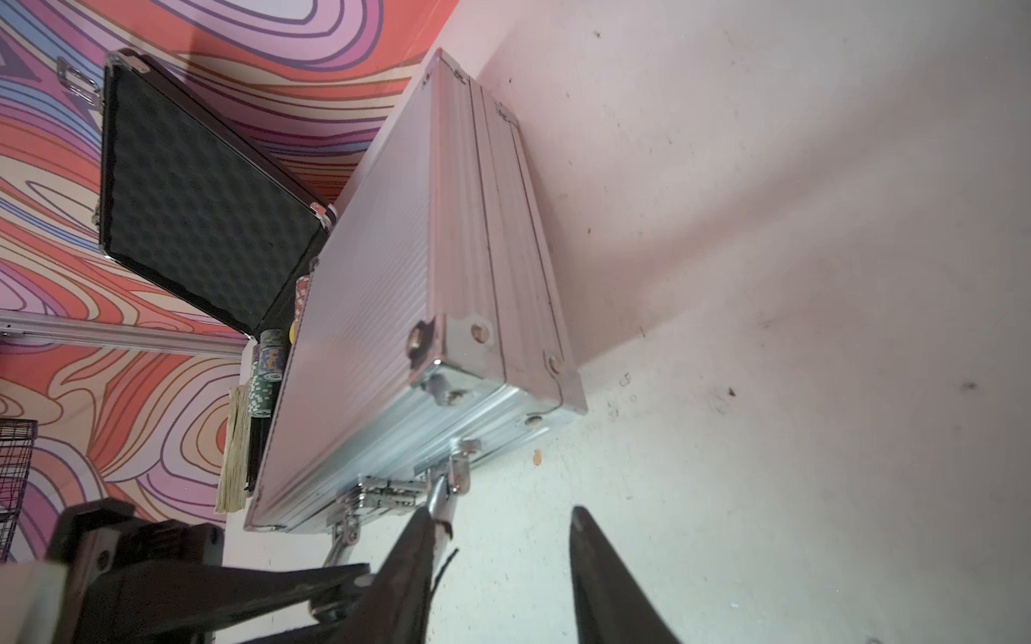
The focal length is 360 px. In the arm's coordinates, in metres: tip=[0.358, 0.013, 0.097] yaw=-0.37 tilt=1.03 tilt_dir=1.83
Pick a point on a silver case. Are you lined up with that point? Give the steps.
Silver case: pixel (435, 251)
Going straight down, the gripper lands at: (647, 495)
Gap right in the picture ≈ -0.030 m
Gap up in the picture ≈ 0.084 m
Picture right, in the arm's axes = (cos(yaw), sin(yaw)) = (cos(-0.37), sin(-0.37)) = (0.932, -0.362)
Picture up, in the arm's axes = (-sin(yaw), cos(yaw)) = (0.362, 0.932)
Move = gap right × picture right + gap up × picture up = -0.030 × (0.932, -0.362) + 0.084 × (0.362, 0.932) = (0.002, 0.089) m
Goal = tip + move = (0.358, 0.013) + (0.002, 0.089) = (0.360, 0.102) m
Distance to move = √(0.002² + 0.089²) = 0.089 m
Lined up (within 0.02 m)? 0.089 ≥ 0.02, so no
